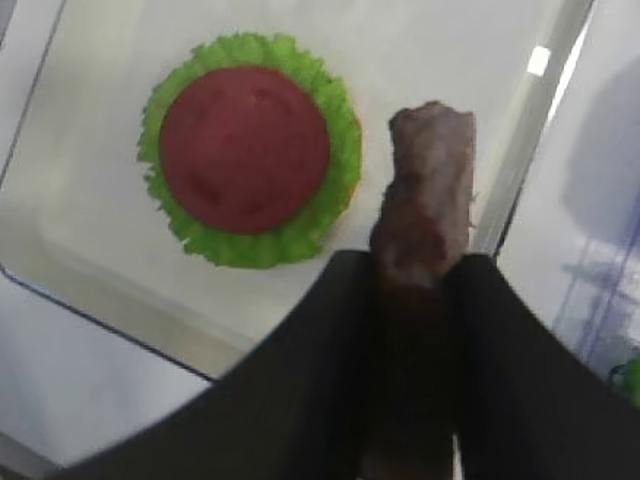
Compared to 20 cm, is the red slice at (244, 142) wider? Return a boolean. -> false
